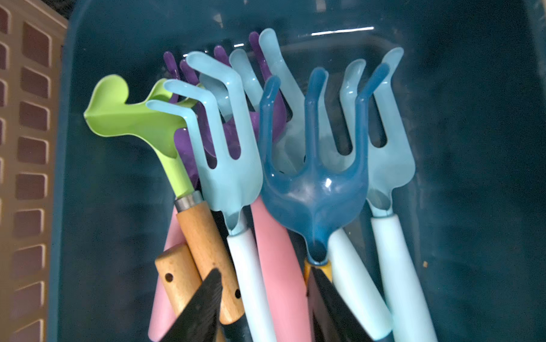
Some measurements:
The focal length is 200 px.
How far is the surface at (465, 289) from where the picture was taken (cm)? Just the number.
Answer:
12.5
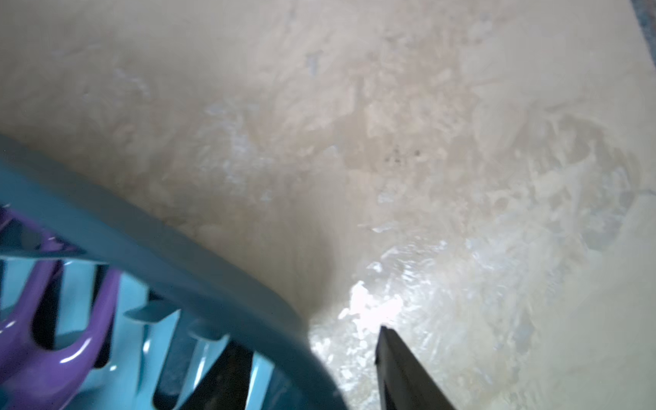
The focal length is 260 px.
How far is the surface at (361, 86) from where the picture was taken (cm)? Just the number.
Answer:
14.0
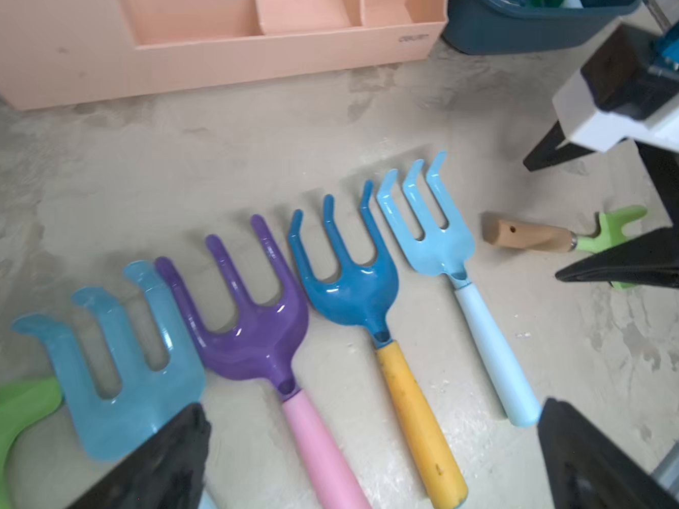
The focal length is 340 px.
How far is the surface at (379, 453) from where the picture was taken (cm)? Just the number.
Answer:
23.4
